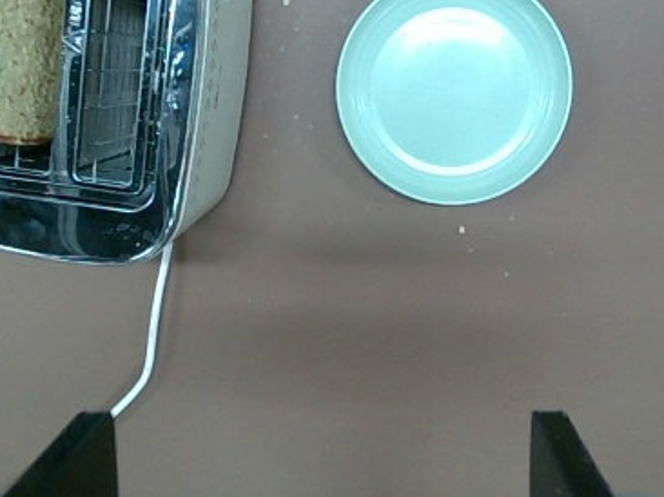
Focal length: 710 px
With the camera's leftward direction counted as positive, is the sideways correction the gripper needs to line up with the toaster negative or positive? positive
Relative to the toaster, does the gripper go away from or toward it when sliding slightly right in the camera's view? away from
